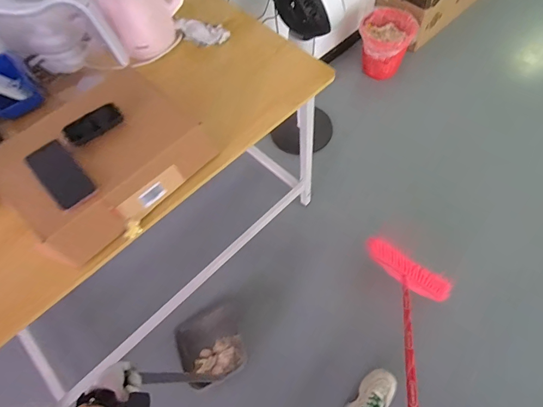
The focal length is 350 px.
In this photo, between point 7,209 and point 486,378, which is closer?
point 7,209

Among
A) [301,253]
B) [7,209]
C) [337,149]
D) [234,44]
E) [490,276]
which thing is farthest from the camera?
[337,149]

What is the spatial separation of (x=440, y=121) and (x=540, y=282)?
1016mm

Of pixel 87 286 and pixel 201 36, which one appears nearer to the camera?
pixel 201 36

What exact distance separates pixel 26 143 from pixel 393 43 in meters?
1.514

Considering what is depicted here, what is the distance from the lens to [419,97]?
2.039 metres

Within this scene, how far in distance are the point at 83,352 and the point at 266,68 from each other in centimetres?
131.3

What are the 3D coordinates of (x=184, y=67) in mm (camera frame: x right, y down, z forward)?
(-225, -356, 941)

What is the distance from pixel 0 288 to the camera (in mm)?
731

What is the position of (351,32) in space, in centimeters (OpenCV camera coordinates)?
(43.9, -93.0, 188.2)

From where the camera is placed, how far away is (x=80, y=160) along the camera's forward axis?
27.94 inches

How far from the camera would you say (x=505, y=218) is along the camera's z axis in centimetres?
177.4

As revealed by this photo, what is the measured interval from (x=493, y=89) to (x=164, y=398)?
217.5 centimetres

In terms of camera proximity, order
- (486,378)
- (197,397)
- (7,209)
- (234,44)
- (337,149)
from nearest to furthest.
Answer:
(7,209), (234,44), (197,397), (486,378), (337,149)

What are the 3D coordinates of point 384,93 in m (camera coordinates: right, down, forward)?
(0.680, -0.660, 2.051)

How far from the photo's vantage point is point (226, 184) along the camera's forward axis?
5.116 ft

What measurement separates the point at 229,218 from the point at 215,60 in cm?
79.8

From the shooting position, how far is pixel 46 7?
715 mm

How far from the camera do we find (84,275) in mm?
709

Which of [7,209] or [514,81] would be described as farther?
[514,81]

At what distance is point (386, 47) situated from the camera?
5.374 feet

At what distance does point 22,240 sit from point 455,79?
2121 mm

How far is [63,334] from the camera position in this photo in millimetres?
1465
